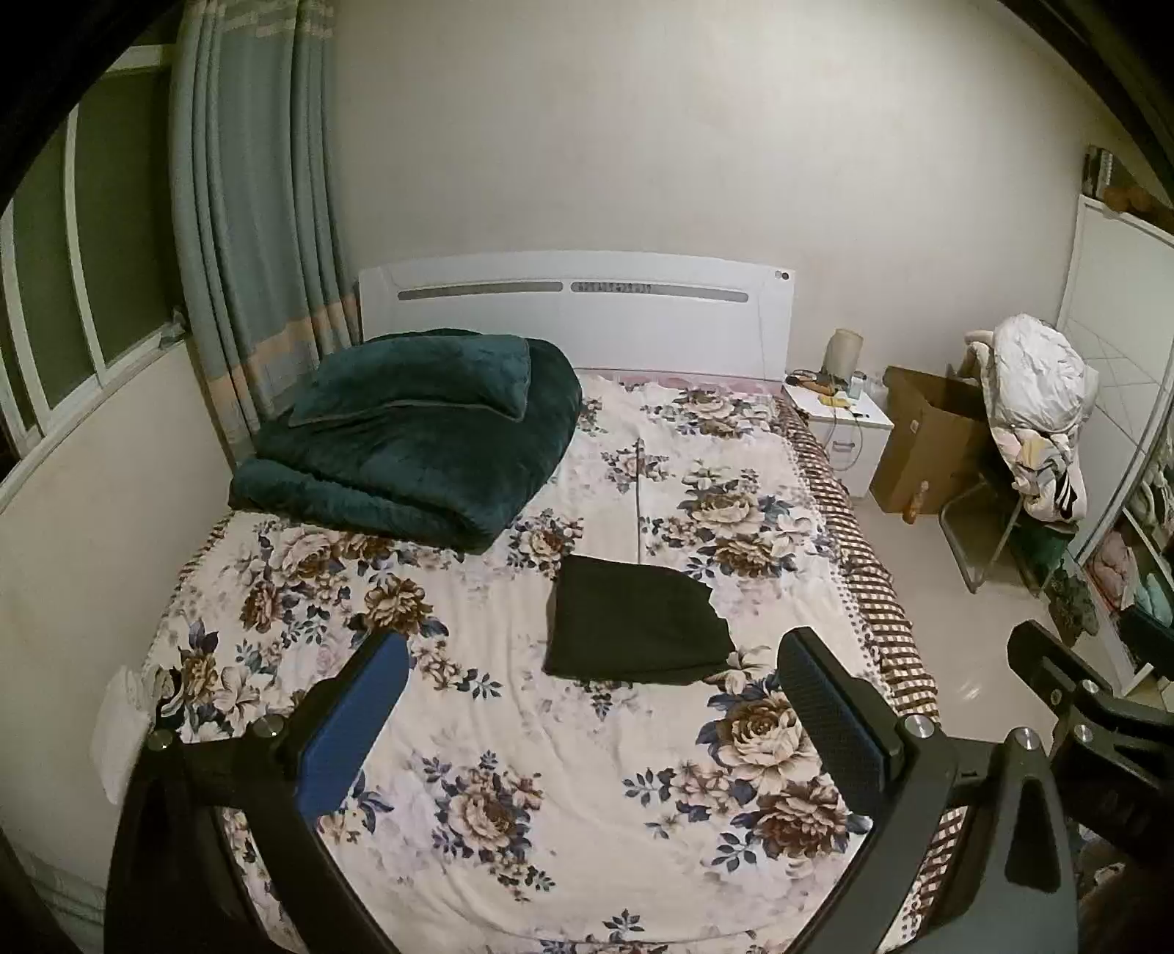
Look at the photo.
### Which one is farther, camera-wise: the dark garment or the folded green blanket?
Comparing the folded green blanket and the dark garment, the more distant object is the folded green blanket.

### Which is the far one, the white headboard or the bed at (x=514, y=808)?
Comparing the bed and the white headboard, the more distant object is the white headboard.

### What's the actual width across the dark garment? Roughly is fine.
The dark garment has a width of 14 inches.

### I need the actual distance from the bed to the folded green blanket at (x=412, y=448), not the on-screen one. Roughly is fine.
The folded green blanket lies at a distance from the bed of about 30 inches.

